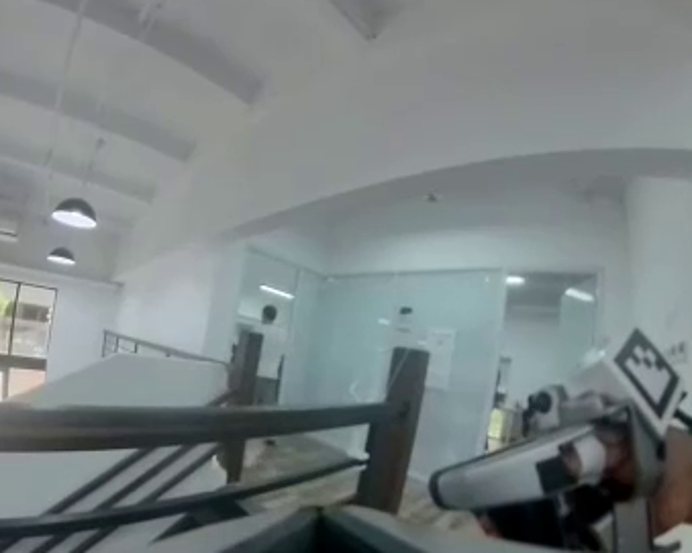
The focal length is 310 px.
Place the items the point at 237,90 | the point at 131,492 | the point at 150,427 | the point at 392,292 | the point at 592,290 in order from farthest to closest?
the point at 392,292 → the point at 237,90 → the point at 592,290 → the point at 131,492 → the point at 150,427

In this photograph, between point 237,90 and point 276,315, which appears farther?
point 276,315

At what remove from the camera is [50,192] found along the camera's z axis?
4.300m

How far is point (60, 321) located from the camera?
5110 mm

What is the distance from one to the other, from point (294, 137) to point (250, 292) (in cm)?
217.6

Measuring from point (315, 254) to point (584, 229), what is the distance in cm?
343.8

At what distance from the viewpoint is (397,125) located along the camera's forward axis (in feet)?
6.165

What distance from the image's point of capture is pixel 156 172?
174.10 inches

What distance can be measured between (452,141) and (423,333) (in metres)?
2.450

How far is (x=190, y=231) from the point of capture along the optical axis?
3.368 metres

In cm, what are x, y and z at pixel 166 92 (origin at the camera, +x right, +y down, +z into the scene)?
(-199.4, -227.2, 316.3)

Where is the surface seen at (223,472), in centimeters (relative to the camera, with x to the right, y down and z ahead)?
(-99.4, 157.5, 203.4)

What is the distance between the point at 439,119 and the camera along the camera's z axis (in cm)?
169.8

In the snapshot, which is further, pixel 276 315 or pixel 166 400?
pixel 276 315

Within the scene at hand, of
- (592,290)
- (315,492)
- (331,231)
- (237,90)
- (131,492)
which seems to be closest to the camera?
(131,492)

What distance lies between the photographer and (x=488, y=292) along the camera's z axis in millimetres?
3307

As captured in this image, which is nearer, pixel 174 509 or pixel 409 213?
pixel 174 509

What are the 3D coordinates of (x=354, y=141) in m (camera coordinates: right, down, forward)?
(0.063, -0.899, 2.064)

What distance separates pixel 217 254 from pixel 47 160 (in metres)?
3.452

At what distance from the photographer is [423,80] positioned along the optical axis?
186.5 cm

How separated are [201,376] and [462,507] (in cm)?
237.0

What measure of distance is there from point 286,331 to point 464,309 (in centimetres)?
245.1

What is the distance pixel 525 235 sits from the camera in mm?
3218
